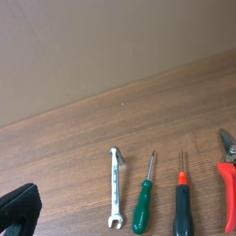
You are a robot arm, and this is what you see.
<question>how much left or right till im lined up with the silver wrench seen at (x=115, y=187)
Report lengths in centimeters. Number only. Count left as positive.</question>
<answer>+4.2</answer>
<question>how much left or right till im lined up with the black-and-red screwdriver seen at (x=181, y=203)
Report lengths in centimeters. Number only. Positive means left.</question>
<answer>-4.5</answer>
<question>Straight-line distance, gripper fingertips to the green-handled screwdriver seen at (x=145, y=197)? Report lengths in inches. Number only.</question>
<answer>7.8</answer>
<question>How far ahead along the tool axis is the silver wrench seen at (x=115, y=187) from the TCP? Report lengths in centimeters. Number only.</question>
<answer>16.9</answer>
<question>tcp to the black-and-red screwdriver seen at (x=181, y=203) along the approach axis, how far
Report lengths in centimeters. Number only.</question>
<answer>11.7</answer>
